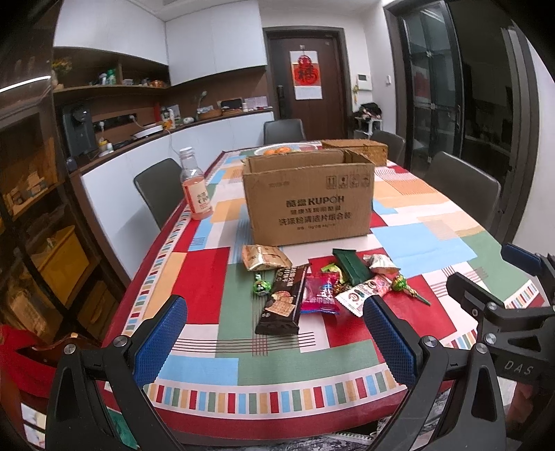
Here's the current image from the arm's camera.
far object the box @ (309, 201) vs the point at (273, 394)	The box @ (309, 201)
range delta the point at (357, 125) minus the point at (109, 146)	115.9 cm
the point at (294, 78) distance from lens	206.4 cm
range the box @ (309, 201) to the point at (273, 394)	29.7 cm
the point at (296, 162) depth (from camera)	46.1 cm
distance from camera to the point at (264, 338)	25.8 cm
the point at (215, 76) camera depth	174.8 cm
